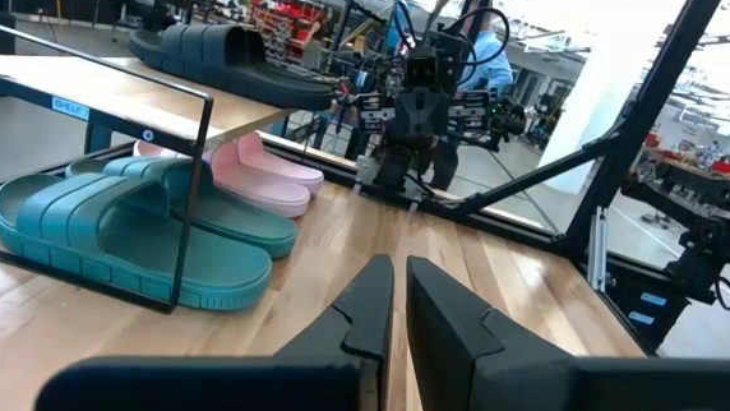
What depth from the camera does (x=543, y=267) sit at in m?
0.693

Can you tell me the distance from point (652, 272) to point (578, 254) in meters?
0.162

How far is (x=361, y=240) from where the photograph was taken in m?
0.573

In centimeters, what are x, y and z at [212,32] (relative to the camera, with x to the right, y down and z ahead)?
(-17.7, -20.1, 47.8)

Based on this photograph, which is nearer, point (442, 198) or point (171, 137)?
point (171, 137)

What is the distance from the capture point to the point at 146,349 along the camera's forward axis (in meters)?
0.295

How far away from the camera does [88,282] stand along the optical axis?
334 millimetres

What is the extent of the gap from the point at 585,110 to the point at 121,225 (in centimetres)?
452.7

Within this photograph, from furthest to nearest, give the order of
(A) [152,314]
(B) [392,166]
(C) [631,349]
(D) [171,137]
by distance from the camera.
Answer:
(B) [392,166], (C) [631,349], (A) [152,314], (D) [171,137]

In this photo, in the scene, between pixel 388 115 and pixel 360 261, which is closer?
pixel 360 261

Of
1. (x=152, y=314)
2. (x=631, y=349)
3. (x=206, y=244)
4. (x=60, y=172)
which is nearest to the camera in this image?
(x=152, y=314)

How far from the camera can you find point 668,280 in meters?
0.767

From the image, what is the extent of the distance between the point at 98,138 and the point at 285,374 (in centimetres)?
62.4

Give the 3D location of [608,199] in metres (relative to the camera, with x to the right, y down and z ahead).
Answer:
(0.432, -0.010, 0.727)

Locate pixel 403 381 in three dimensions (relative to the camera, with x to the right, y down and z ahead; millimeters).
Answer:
(33, 147, 347)

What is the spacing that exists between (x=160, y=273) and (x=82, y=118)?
0.130m

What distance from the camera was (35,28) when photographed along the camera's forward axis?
3.837 meters

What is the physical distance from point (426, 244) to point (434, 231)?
0.068m

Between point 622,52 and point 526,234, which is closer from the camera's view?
point 526,234

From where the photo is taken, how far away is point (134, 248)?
1.156 feet

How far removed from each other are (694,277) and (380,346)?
37.19 inches

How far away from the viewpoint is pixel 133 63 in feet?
1.526

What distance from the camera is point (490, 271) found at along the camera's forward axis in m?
0.609
